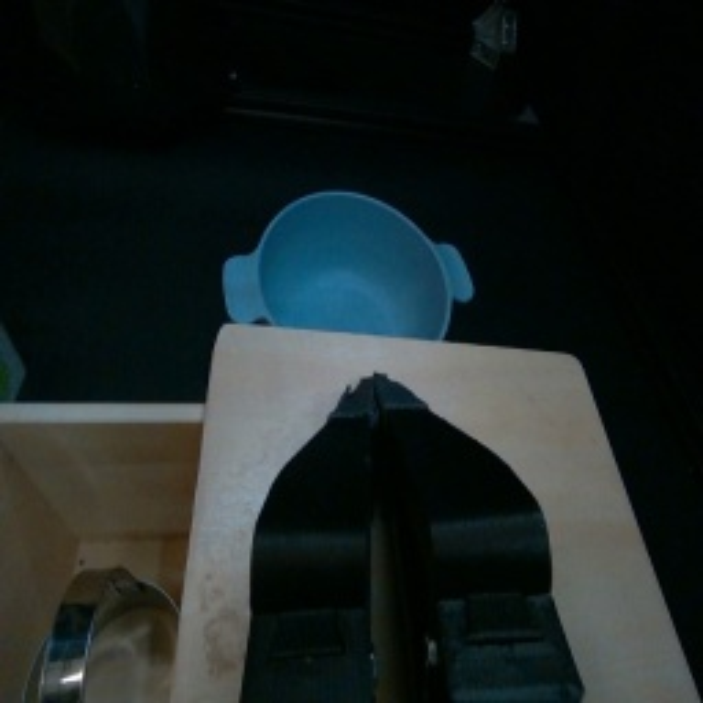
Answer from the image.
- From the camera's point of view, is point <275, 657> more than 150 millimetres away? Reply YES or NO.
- NO
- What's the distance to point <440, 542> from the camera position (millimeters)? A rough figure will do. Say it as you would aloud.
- seventy-two millimetres
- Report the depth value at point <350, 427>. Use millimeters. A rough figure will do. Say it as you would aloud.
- one hundred seven millimetres
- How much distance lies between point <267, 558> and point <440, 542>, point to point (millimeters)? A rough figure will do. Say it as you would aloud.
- twenty-nine millimetres
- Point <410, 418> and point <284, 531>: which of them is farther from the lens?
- point <410, 418>
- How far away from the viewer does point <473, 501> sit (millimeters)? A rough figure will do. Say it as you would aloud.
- seventy-seven millimetres
